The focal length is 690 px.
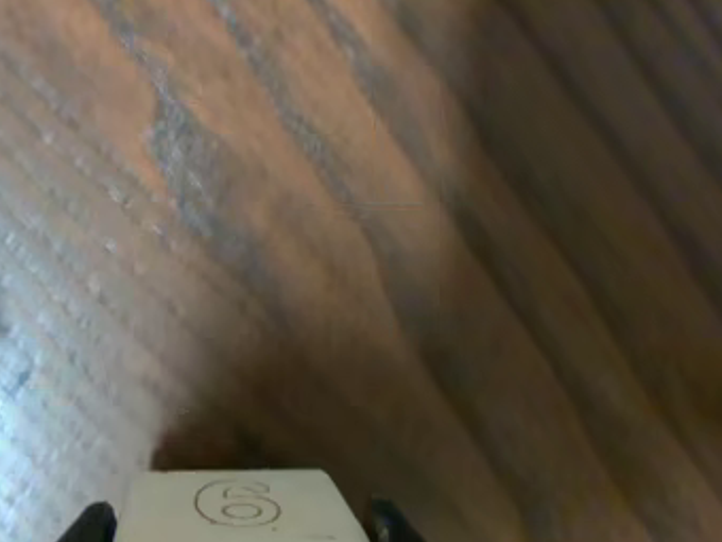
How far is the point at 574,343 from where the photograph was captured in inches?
5.00

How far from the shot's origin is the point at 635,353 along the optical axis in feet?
0.428

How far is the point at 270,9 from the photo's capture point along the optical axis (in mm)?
110

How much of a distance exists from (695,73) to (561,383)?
5.7cm

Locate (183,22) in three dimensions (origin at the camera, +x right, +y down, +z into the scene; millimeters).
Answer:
(-28, -39, 106)

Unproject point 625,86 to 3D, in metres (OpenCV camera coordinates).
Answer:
(0.043, -0.031, 0.127)

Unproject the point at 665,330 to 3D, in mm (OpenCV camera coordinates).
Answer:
(52, 11, 132)

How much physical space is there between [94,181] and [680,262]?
0.101 m

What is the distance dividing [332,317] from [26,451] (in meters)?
0.054

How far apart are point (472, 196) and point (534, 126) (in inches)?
0.61

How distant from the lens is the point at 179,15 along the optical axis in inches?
4.16

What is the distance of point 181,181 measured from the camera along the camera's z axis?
0.351ft

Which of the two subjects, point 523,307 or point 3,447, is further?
point 523,307

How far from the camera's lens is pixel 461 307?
0.397 ft

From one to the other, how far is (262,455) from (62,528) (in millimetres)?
35

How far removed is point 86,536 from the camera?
75 millimetres

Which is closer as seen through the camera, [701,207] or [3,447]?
[3,447]

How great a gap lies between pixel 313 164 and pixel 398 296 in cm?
2.6

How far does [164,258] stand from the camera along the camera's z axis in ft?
0.350

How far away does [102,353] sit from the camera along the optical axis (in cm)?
10.5
